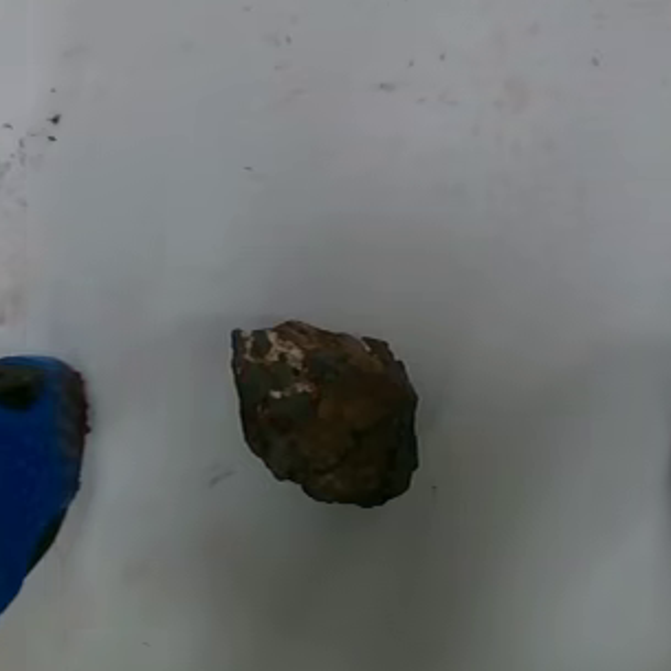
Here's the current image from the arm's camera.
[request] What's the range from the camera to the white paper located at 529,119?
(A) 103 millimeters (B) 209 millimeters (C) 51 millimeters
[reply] A
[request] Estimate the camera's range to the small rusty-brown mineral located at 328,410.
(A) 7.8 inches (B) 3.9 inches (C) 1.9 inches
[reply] B
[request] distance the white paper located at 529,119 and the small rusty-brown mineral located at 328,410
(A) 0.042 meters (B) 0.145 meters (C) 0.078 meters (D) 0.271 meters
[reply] A
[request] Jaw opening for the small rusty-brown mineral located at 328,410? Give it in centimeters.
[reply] 2.1 centimeters
